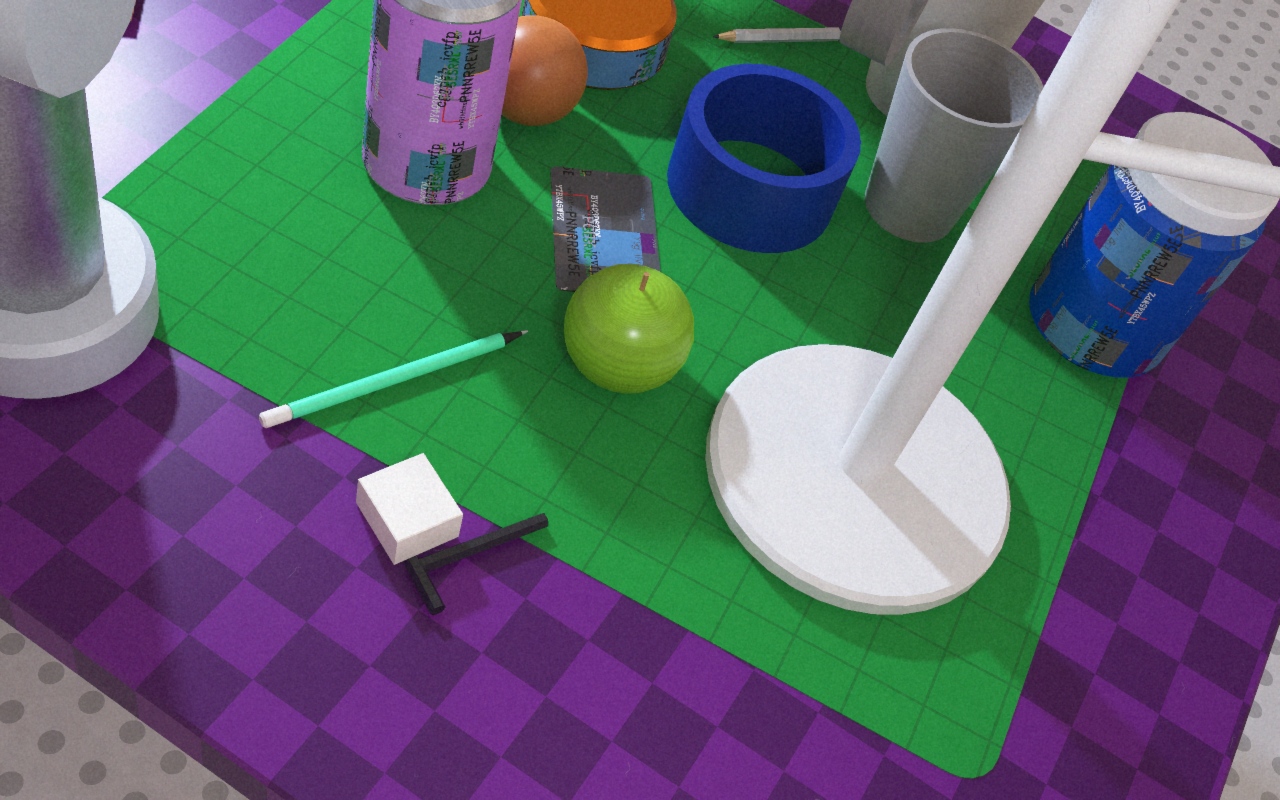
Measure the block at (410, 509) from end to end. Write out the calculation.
Actual size ~ 3.8 cm
Edges: (385, 468), (433, 547)
Size in pixels = sqrt((433 - 385)**2 + (547 - 468)**2) = 92 px
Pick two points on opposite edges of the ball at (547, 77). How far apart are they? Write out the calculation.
Actual size ~ 5.4 cm
Edges: (539, 125), (557, 21)
Size in pixels = sqrt((557 - 539)**2 + (125 - 21)**2) = 106 px
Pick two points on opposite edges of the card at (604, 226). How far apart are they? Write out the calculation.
Actual size ~ 5.4 cm
Edges: (553, 229), (655, 224)
Size in pixels = sqrt((655 - 553)**2 + (229 - 224)**2) = 102 px
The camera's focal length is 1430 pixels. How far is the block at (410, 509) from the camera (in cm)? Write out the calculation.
Distance from the camera = focal length * actual size / size in pixels = 1430 * 3.8 / 92 = 59.1 cm
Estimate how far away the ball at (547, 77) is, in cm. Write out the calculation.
Distance from the camera = focal length * actual size / size in pixels = 1430 * 5.4 / 106 = 72.8 cm
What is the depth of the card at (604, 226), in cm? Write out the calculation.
Distance from the camera = focal length * actual size / size in pixels = 1430 * 5.4 / 102 = 75.7 cm
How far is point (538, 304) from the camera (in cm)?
69.6
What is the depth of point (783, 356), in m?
0.69
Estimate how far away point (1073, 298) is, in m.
0.72
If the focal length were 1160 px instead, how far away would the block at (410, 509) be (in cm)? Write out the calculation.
Distance from the camera = focal length * actual size / size in pixels = 1160 * 3.8 / 92 = 47.9 cm
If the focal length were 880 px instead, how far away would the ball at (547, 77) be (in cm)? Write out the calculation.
Distance from the camera = focal length * actual size / size in pixels = 880 * 5.4 / 106 = 44.8 cm
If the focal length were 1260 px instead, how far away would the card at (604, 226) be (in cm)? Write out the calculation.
Distance from the camera = focal length * actual size / size in pixels = 1260 * 5.4 / 102 = 66.7 cm
